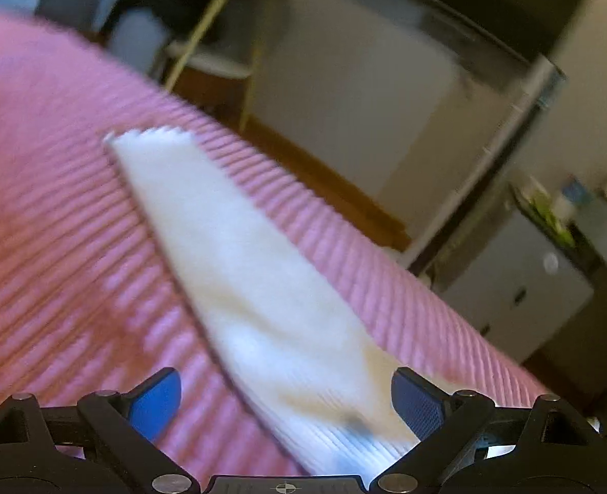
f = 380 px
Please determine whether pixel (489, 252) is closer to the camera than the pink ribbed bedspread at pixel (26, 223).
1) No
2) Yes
1
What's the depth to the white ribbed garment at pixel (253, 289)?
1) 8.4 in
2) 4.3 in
1
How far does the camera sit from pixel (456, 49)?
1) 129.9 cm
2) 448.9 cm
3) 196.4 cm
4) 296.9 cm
1
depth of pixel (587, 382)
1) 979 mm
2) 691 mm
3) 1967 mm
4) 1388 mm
4
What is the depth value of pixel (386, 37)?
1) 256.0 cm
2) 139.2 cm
2
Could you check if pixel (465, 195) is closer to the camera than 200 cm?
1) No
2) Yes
2
